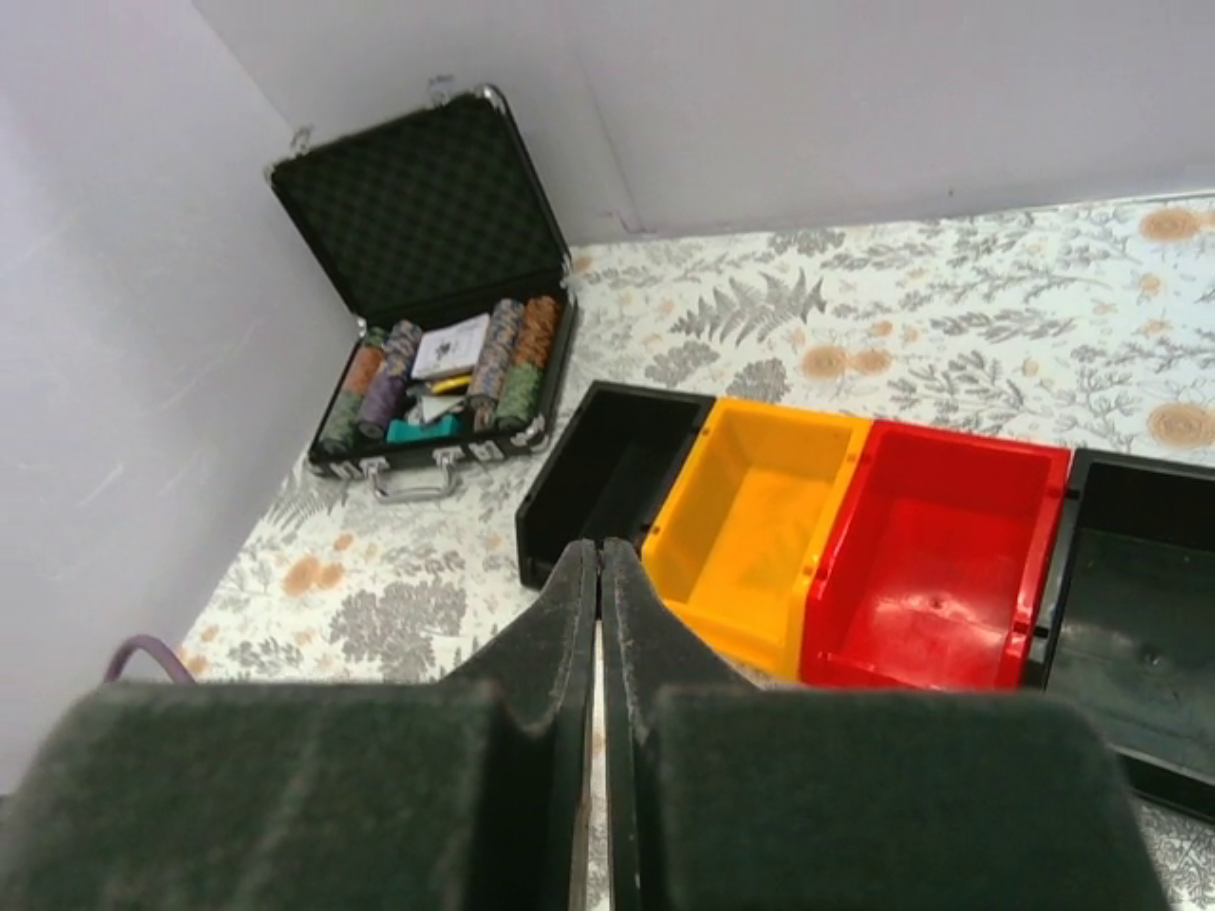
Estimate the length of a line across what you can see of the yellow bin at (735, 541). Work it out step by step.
Real size: about 11.7 cm
Edges: (664, 501), (822, 548)
Size in the image = sqrt((822 - 664)^2 + (548 - 501)^2) = 165 px
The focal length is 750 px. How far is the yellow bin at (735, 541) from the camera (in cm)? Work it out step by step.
Distance from the camera = focal length * real size / size in the image = 750 * 11.7 / 165 = 53.2 cm
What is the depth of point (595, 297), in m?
0.842
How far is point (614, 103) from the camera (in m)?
0.749
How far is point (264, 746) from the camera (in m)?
0.033
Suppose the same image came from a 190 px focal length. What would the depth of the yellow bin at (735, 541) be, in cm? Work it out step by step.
Distance from the camera = focal length * real size / size in the image = 190 * 11.7 / 165 = 13.5 cm
